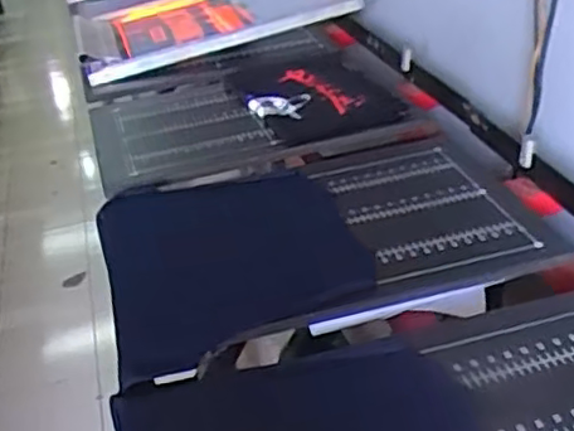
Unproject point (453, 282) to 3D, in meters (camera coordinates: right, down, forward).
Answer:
(0.207, 0.084, 0.952)

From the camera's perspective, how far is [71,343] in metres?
2.27

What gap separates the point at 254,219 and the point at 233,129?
0.26m

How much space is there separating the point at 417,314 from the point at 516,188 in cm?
30.5

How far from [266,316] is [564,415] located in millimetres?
347

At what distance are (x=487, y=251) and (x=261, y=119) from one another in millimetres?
534

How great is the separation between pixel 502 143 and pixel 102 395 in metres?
1.26

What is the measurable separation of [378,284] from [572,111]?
0.45 meters

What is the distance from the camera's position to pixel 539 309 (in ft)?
2.90

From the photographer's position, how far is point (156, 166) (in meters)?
1.31

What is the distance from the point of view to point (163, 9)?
193.6 cm

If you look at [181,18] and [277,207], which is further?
[181,18]

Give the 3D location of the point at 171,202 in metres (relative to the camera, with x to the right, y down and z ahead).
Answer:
(-0.177, -0.020, 1.180)

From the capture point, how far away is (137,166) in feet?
4.32

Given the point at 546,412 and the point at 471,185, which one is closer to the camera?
the point at 546,412

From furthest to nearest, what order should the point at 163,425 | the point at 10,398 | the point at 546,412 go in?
the point at 10,398 > the point at 163,425 > the point at 546,412

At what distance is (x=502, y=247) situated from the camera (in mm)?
1017

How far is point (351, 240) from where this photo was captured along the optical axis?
3.420 ft

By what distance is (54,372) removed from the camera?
220.2 cm

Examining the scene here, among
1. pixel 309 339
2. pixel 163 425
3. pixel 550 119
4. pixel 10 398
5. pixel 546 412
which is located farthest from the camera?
pixel 10 398

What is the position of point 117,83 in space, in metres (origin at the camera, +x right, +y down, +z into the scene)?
(-0.353, -0.274, 1.597)

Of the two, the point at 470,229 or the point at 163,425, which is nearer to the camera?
the point at 163,425

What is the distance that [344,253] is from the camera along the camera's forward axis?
1.02 metres
